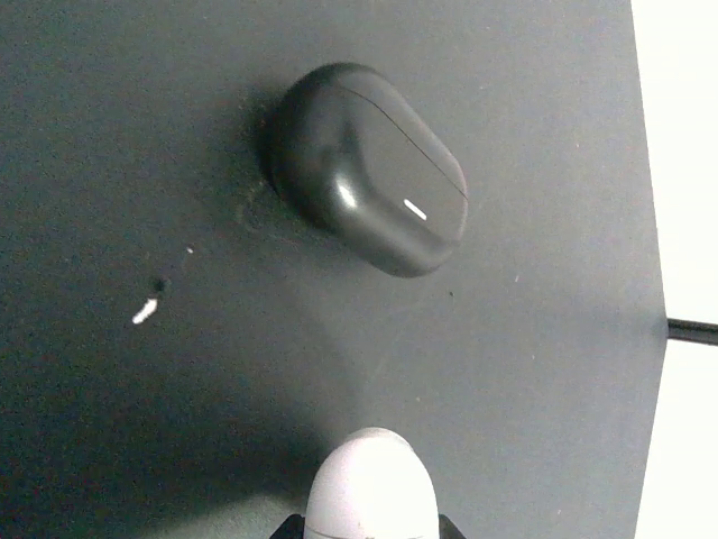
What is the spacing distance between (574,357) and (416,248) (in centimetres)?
25.3

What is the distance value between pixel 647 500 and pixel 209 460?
0.826 m

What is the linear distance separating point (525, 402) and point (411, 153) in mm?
191

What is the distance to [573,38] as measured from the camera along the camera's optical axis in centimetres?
26.9

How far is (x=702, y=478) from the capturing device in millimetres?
697

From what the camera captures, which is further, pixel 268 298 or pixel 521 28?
pixel 521 28

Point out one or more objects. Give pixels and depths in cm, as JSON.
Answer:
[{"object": "black charging case", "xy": [366, 168], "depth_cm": 10.0}]

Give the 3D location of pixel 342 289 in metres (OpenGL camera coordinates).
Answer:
(-0.004, -0.005, -0.131)

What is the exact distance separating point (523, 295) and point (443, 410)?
84 millimetres

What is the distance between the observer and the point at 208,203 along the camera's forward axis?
0.318ft

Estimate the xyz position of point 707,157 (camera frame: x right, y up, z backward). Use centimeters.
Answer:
(37.4, 12.0, -51.3)

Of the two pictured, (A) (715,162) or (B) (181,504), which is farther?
(A) (715,162)

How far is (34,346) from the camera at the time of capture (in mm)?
75

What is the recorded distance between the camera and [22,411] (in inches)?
2.93

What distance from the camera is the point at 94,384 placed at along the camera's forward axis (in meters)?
0.083

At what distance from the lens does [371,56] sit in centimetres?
13.2

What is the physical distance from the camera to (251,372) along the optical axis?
0.357ft

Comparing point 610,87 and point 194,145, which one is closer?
point 194,145
